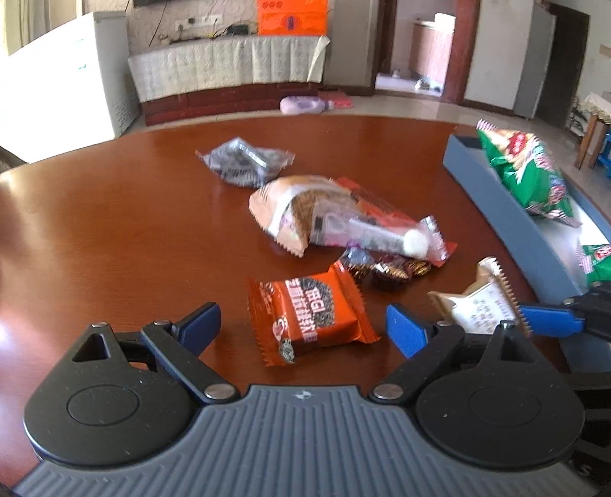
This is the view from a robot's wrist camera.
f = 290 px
Question: What's the depth of the spot at (265, 85) in this frame? Round it. Answer in a sentence.
Answer: The z-distance from the camera to the spot at (265, 85) is 5 feet.

Question: i need the depth for the spot at (384, 34)
Round it. Answer in a sentence.
Answer: The spot at (384, 34) appears at a camera distance of 9 feet.

Question: I'd like to know the distance between the spot at (93, 188) and the spot at (469, 37). Round it. Answer in a sentence.
Answer: The Euclidean distance from the spot at (93, 188) to the spot at (469, 37) measures 10 feet.

Question: Tell me how far into the scene the spot at (93, 188) sits, measured from the camera. Round it. Answer in a sentence.
Answer: From where the picture was taken, the spot at (93, 188) is about 1 foot away.

Question: Tell me whether the spot at (125, 42) is closer to the camera than the spot at (189, 216).
Answer: no

Question: Tell me how far it is between the spot at (384, 34) and the spot at (125, 42). Round it. Answer in a sentence.
Answer: The distance from the spot at (384, 34) to the spot at (125, 42) is 10 feet.

Question: Give me the depth of the spot at (213, 63). Round it. Answer in a sentence.
Answer: The camera is separated from the spot at (213, 63) by 5 feet.

